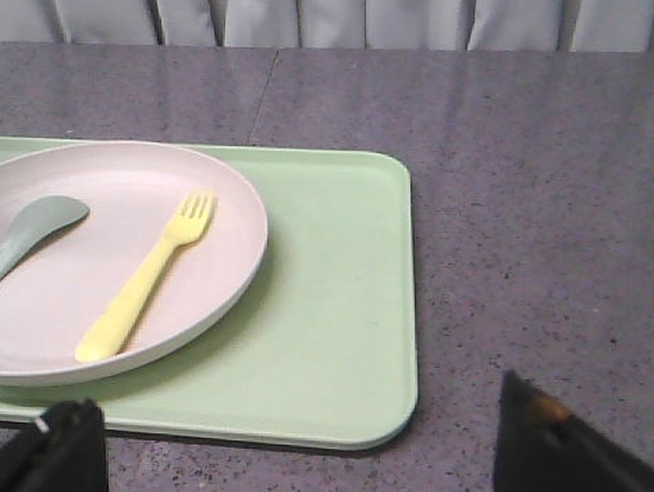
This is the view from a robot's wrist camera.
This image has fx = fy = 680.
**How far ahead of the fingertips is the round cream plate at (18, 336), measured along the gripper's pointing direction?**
about 24.4 cm

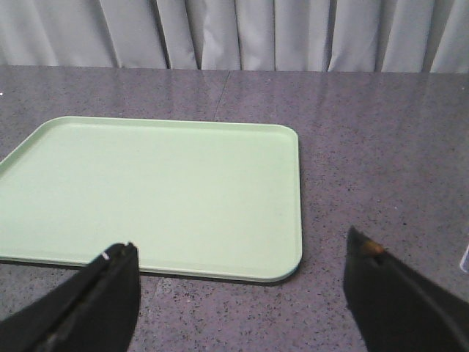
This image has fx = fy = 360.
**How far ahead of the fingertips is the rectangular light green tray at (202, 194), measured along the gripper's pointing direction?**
about 28.0 cm

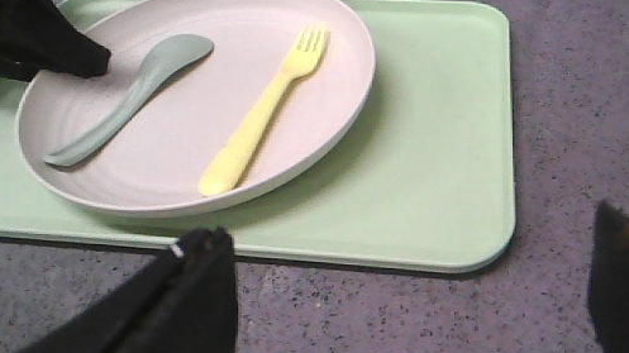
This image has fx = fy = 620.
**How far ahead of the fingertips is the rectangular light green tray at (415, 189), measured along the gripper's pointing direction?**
about 22.5 cm

